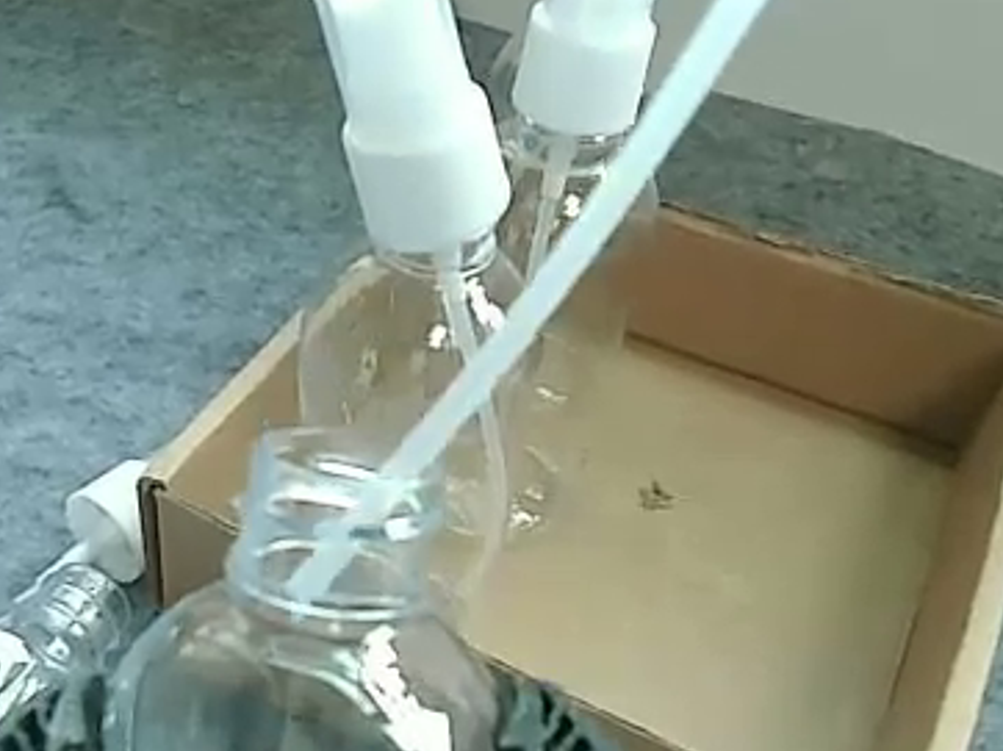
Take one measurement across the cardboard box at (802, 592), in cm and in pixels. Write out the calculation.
True span ≈ 10.1 cm
Edge pixels: (551, 520), (996, 648)
Span in the image = √((996 − 551)² + (648 − 520)²) = 463 px
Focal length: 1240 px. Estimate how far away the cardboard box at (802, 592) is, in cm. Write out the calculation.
Distance = focal length × true span ÷ span in the image = 1240 × 10.1 ÷ 463 = 27.0 cm
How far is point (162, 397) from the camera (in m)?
0.322
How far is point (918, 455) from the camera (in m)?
0.315
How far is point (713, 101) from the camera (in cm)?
45.0
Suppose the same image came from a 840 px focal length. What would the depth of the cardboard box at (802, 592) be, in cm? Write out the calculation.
Distance = focal length × true span ÷ span in the image = 840 × 10.1 ÷ 463 = 18.3 cm
